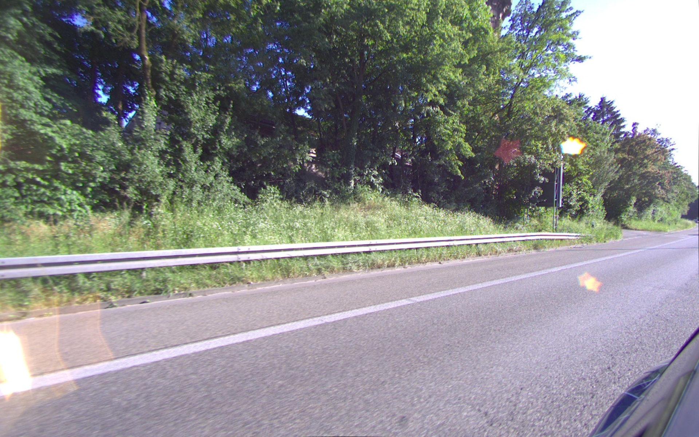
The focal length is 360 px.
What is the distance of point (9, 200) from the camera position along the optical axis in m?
8.41

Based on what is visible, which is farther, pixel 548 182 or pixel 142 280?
pixel 548 182

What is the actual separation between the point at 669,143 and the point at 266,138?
200 ft

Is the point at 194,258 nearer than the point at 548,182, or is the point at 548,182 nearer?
the point at 194,258

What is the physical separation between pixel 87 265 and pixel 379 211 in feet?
36.0

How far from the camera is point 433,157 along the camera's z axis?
19644 mm

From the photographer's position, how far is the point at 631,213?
45619 millimetres

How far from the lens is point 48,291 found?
5956mm

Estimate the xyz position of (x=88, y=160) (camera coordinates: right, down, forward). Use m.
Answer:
(-6.63, -1.33, 9.34)

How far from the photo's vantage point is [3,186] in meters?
8.61

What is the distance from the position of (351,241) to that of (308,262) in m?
2.86

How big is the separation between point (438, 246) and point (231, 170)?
327 inches

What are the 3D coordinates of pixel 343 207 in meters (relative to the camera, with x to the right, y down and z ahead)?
(-0.05, -0.29, 15.41)

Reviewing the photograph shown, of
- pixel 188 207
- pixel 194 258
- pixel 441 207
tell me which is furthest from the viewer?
pixel 441 207

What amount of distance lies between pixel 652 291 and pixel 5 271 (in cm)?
1183

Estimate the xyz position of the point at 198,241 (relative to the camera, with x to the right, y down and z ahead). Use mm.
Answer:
(-3688, 669, 9119)

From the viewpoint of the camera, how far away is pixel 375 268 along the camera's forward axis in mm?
10274

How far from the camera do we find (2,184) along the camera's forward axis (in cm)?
871

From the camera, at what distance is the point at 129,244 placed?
27.5 feet

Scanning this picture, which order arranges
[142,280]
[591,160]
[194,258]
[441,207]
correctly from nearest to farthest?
[142,280] < [194,258] < [441,207] < [591,160]

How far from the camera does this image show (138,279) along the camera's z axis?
257 inches

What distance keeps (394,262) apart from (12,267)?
27.8ft

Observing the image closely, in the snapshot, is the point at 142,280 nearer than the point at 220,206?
Yes
